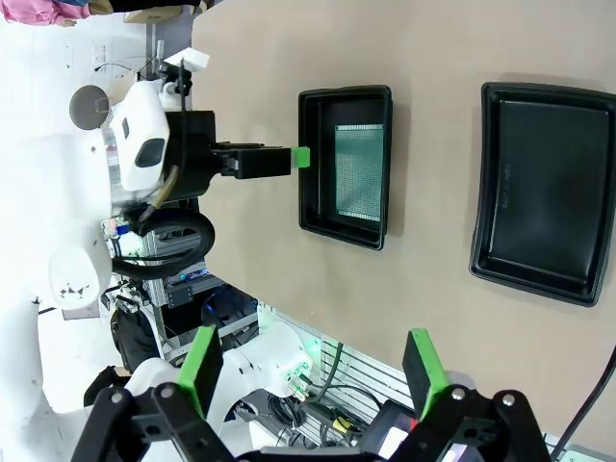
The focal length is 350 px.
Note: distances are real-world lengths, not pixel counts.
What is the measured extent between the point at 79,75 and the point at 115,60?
1.218 ft

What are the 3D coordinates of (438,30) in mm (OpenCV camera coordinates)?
(141, -227, 304)

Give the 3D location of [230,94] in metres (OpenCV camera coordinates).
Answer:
(-0.142, -0.269, 0.585)

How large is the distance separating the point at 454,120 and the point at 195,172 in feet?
0.880

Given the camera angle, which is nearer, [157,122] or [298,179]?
[157,122]

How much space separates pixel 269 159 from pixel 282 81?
0.222m

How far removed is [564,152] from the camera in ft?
0.822

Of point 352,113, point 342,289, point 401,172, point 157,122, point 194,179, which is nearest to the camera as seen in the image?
point 157,122

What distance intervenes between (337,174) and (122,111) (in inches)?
11.16

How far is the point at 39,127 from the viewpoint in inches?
84.26

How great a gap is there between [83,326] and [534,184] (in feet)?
10.300

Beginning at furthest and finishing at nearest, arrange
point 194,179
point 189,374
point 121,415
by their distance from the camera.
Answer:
point 194,179 → point 189,374 → point 121,415

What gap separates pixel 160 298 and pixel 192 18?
6.922 ft

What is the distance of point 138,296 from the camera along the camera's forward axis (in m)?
1.824

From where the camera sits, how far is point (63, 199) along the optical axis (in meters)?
0.230

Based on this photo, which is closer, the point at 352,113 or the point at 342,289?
the point at 352,113

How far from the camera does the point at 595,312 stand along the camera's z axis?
9.96 inches

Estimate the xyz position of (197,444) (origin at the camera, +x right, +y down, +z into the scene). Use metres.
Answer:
(-0.028, 0.053, 0.075)

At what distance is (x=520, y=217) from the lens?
0.298 meters

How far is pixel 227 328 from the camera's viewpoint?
2.124 metres

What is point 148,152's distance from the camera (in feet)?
0.827

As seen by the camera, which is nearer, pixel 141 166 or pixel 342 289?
pixel 141 166

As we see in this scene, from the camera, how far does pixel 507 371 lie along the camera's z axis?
33.7cm
